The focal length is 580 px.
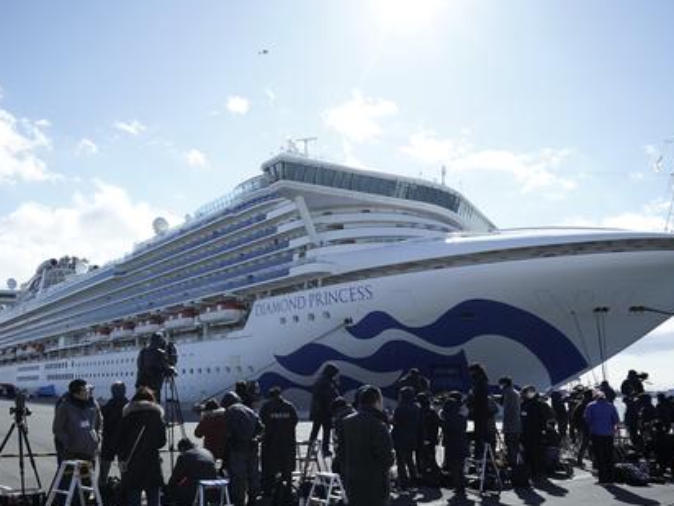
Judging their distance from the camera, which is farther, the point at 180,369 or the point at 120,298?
the point at 120,298

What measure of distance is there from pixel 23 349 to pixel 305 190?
137 ft

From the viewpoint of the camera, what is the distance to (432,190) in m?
28.1

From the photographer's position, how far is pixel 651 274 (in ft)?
59.4

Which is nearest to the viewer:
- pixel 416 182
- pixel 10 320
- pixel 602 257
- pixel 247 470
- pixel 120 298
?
pixel 247 470

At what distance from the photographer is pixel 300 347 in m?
22.7

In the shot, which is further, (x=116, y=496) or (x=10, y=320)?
(x=10, y=320)

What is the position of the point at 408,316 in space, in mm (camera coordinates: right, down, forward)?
(2346, 2144, 19846)

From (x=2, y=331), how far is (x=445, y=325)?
5668cm

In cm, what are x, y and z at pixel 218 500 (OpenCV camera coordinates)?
(-136, 282, 653)

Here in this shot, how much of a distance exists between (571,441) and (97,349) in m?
35.3

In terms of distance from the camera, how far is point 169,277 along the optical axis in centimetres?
3344

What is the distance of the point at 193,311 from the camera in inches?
1161

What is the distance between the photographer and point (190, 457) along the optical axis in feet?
20.6

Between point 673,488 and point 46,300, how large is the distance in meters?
49.4

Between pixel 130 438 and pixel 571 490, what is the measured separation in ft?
22.5

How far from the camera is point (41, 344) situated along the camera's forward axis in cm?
4947

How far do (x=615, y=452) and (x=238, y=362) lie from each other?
1693cm

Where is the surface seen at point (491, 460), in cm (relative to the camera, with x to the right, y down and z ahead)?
(233, 316, 908)

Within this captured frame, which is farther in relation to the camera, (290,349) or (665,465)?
(290,349)

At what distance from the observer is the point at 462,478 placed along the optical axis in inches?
334

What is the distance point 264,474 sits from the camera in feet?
25.8

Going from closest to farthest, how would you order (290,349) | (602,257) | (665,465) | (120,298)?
(665,465) → (602,257) → (290,349) → (120,298)
